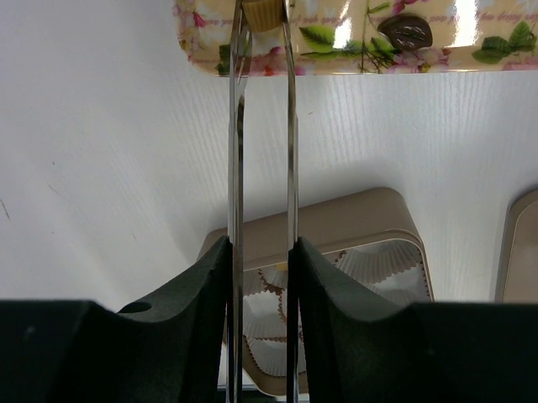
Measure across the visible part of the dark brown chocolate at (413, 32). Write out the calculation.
Real span ≈ 2.8 cm
Endpoints: (381, 32), (431, 32)
Apparent span = 431 − 381 = 50 px
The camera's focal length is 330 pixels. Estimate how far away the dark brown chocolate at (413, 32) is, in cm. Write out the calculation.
Distance = focal length × real span / apparent span = 330 × 2.8 / 50 = 18.5 cm
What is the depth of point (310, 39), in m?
0.203
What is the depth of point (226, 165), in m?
0.262
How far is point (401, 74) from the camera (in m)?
0.212
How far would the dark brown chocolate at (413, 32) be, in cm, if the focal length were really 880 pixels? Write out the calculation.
Distance = focal length × real span / apparent span = 880 × 2.8 / 50 = 49.3 cm
